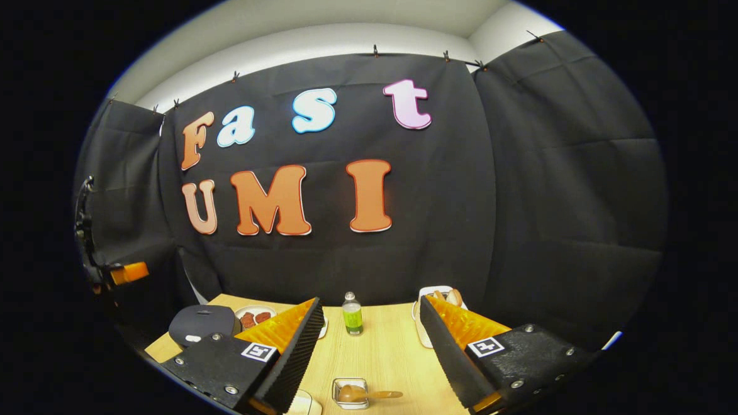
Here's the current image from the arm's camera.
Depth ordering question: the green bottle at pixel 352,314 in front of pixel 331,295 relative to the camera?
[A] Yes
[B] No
[A]
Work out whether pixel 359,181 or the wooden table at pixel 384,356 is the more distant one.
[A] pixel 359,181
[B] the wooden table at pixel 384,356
[A]
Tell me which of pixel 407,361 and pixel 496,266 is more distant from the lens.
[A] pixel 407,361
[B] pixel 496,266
[B]
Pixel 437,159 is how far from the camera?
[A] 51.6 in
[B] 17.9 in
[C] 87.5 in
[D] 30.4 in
[D]
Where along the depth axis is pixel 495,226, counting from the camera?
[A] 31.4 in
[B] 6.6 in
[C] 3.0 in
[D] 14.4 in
[A]
